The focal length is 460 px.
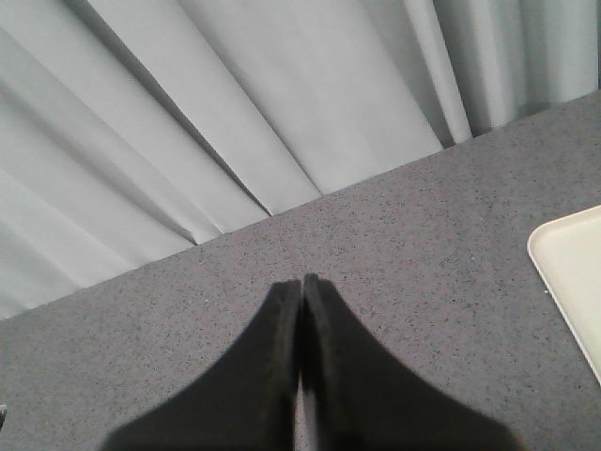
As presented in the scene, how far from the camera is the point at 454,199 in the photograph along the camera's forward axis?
1.972 ft

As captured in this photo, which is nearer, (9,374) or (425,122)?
(425,122)

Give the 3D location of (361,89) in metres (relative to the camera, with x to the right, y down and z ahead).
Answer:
(0.076, -0.146, 0.586)

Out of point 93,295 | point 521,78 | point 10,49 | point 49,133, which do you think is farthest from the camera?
point 93,295

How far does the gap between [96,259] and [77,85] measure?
0.335 metres

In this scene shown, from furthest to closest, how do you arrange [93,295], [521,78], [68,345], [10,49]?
[93,295]
[68,345]
[521,78]
[10,49]

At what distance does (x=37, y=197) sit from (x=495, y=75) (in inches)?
25.50

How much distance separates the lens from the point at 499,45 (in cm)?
58.4

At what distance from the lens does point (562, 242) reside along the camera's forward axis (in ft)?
1.635

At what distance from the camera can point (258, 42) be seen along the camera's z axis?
1.803 ft

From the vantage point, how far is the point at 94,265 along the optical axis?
2.555 ft

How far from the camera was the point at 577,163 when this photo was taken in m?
0.557

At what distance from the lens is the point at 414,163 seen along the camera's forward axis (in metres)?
0.672

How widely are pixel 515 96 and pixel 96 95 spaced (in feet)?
1.815

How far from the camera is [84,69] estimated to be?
52.4cm

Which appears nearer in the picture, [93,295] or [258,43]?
[258,43]

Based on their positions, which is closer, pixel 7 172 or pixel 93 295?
pixel 7 172

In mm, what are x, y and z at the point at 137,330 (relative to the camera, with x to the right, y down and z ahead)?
(-245, 188, 693)

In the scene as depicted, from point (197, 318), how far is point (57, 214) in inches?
10.16

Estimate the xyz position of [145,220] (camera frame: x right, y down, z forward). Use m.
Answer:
(-0.240, 0.024, 0.709)

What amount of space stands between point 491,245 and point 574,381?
0.542 feet

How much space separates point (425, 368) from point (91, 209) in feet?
1.668

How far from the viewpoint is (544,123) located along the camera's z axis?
0.619 metres
